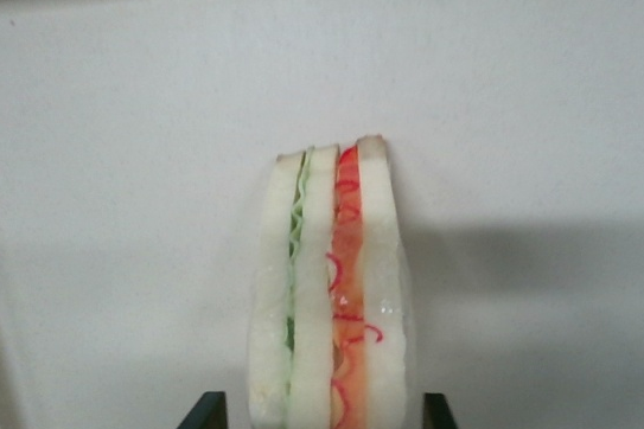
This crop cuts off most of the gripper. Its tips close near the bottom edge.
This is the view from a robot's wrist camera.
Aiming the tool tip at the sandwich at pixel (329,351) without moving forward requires zero centimetres right and three centimetres up.
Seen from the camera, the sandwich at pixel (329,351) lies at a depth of thirteen centimetres.
